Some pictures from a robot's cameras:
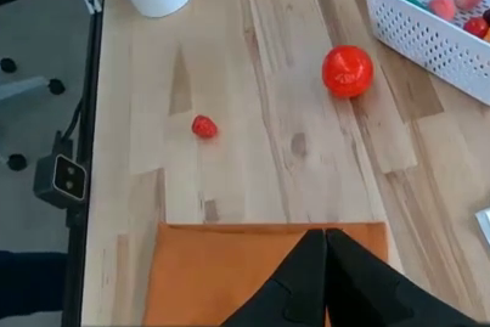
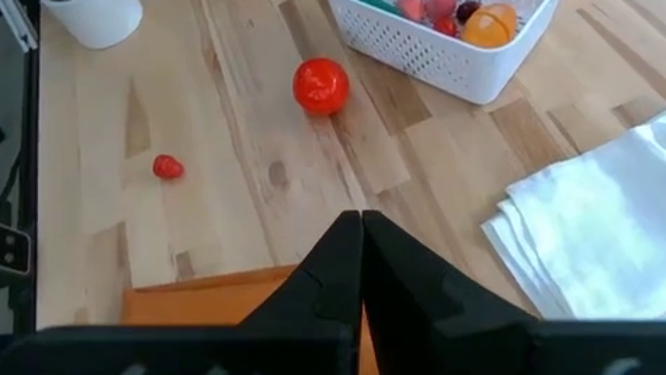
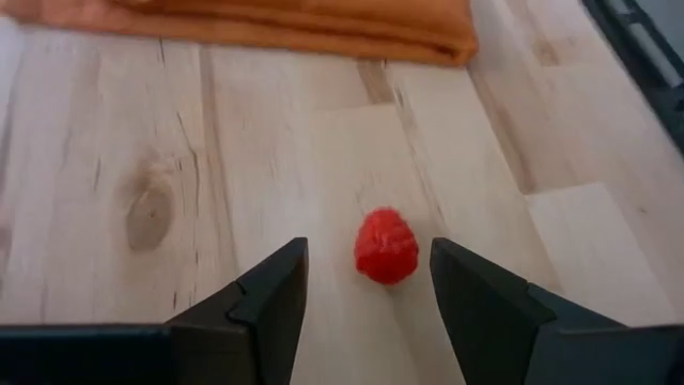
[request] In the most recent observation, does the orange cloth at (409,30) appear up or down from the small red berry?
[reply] Up.
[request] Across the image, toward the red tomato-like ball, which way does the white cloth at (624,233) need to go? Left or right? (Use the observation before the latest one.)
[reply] Left.
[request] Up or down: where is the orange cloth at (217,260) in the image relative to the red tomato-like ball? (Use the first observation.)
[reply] Down.
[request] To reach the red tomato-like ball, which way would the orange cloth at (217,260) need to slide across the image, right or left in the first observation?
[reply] Right.
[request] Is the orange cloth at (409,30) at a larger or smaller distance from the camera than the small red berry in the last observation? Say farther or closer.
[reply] Farther.
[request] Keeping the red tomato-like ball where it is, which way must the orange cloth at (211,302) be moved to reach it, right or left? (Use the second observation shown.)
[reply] Right.
